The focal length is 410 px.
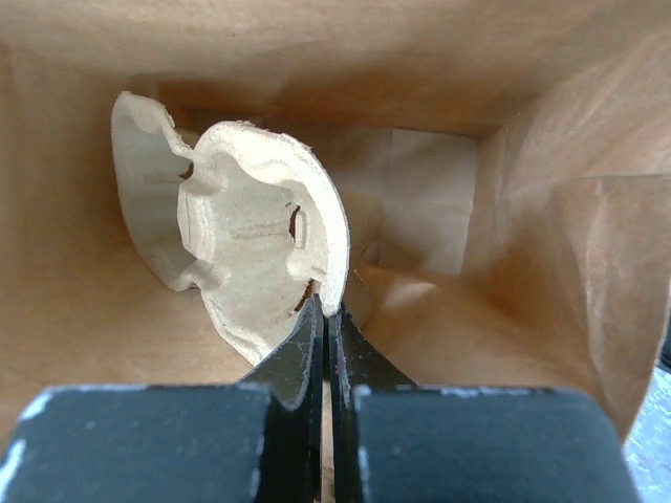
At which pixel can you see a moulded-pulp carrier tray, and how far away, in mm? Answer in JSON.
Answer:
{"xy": [252, 241], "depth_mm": 197}

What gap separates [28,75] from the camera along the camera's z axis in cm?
18.5

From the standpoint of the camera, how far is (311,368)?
0.09 metres

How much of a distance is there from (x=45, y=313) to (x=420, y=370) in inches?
7.22

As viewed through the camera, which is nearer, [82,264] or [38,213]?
[38,213]

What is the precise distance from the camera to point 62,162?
212 millimetres

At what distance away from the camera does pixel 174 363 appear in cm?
20.0

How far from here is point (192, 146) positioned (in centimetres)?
19.3

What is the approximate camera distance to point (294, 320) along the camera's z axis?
183mm

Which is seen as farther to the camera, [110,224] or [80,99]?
[110,224]

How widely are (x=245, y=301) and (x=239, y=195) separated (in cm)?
5.1

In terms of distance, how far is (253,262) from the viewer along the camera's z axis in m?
0.20

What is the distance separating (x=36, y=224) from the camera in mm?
202

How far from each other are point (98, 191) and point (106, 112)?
0.04 meters

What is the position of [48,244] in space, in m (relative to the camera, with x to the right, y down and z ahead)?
(-0.147, -0.004, 0.210)

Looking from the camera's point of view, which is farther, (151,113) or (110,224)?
(110,224)

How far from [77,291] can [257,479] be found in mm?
227

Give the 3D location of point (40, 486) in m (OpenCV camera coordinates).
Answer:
(-0.021, 0.017, 0.029)
